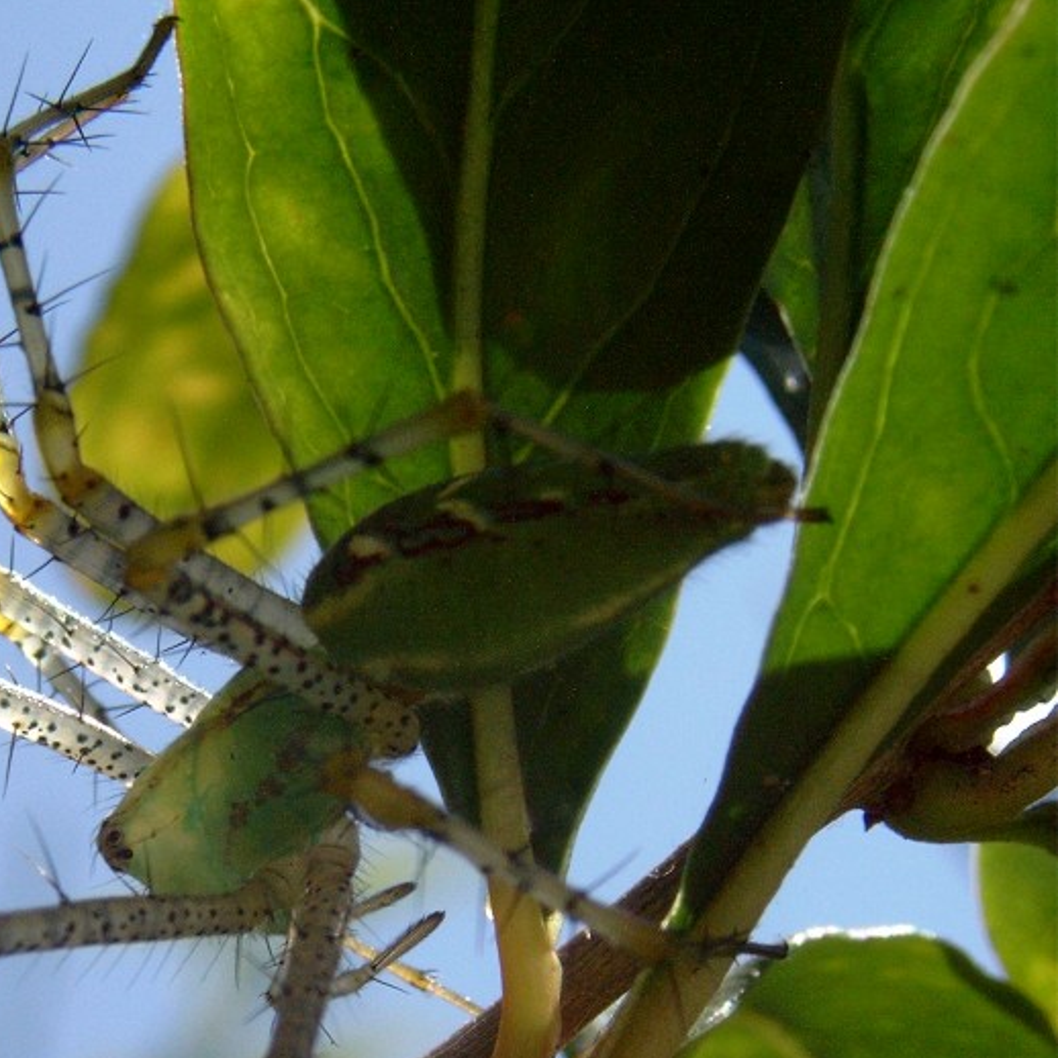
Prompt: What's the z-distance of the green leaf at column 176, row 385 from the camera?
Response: 8.7 centimeters

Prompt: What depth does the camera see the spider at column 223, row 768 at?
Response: 7.1 centimeters

